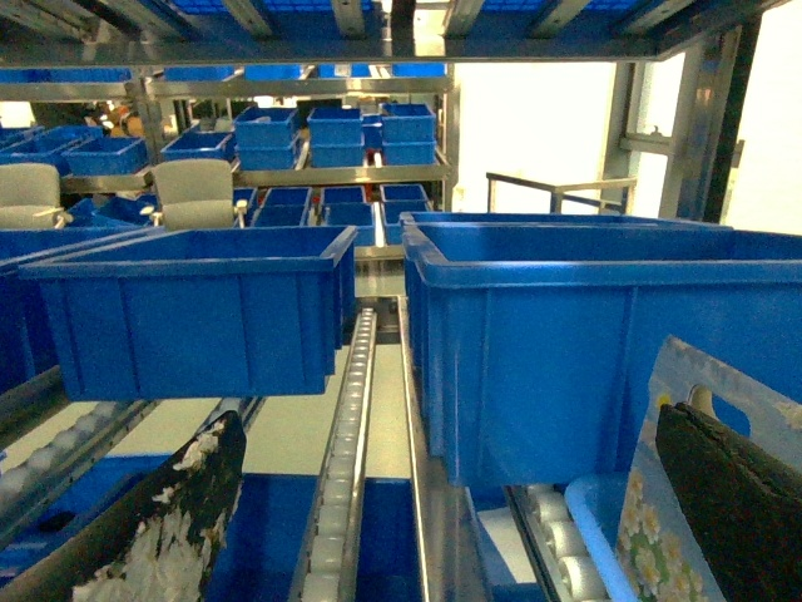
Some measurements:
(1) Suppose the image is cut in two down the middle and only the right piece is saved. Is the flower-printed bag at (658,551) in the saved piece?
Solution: Yes
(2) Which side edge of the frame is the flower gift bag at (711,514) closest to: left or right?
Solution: Right
